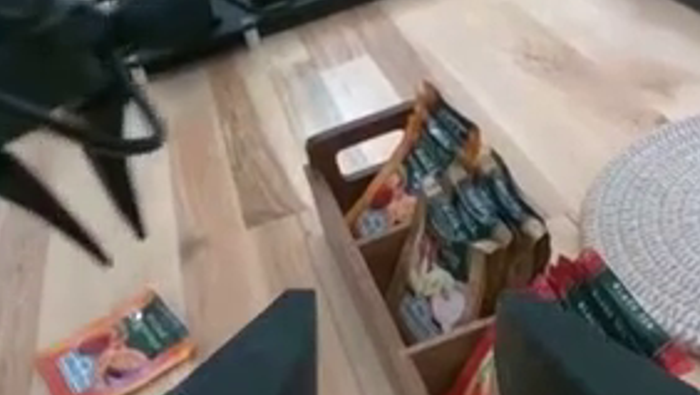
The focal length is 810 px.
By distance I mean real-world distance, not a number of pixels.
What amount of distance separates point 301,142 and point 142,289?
158 mm

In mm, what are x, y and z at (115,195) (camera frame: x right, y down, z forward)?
(-110, -1, 372)

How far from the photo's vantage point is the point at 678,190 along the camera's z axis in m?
0.42

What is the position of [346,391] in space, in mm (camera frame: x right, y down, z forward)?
(-2, 89, 372)

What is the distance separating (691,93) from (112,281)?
1.230 feet

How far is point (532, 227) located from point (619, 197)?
0.13 m

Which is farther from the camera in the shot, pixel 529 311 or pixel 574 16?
pixel 574 16

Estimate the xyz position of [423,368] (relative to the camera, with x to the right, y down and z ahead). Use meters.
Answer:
(0.029, 0.067, 0.319)

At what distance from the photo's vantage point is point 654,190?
16.79 inches

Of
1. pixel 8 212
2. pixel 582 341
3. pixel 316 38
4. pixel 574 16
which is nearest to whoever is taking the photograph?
pixel 582 341

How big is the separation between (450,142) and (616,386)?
317 mm

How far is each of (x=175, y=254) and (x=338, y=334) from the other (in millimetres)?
137

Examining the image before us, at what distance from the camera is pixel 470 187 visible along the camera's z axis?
1.168ft

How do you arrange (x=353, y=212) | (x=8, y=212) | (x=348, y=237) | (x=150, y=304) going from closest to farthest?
(x=348, y=237) < (x=353, y=212) < (x=150, y=304) < (x=8, y=212)

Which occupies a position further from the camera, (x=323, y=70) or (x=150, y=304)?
(x=323, y=70)

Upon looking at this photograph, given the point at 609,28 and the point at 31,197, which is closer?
the point at 31,197

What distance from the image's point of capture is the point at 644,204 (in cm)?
41.9

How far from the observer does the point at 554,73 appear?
562mm

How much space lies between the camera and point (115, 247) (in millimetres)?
512

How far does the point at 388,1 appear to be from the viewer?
736 millimetres

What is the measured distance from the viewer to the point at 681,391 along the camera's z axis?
76mm

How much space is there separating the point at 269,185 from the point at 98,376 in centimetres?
17.1

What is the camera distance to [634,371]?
0.08m
